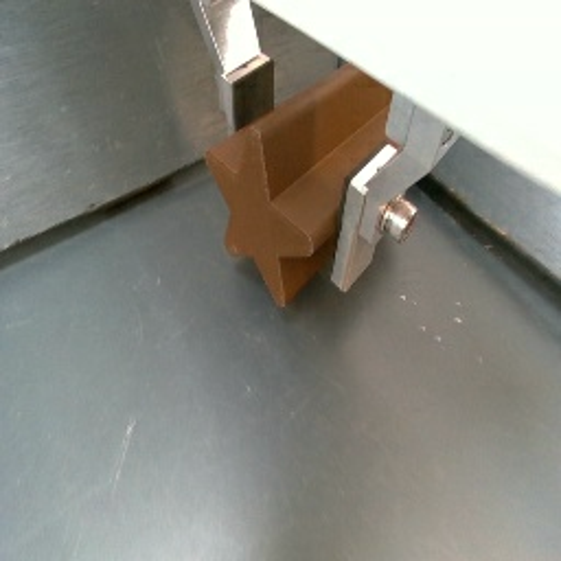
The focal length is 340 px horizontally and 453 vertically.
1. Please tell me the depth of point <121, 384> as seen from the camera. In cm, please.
Point <121, 384> sits about 13.1 centimeters away.
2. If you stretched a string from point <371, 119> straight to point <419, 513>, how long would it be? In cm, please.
Straight line: 11.7 centimeters.
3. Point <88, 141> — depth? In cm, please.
About 16.6 centimeters.
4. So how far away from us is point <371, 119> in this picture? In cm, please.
15.0 centimeters, roughly.
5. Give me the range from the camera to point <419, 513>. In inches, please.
4.4 inches.
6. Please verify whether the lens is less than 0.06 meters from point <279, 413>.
No.
